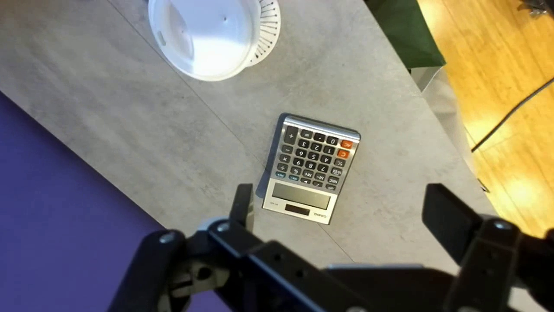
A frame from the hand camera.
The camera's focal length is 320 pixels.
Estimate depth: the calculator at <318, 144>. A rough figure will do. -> Around 0.40 meters.
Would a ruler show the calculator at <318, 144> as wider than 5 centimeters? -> Yes.
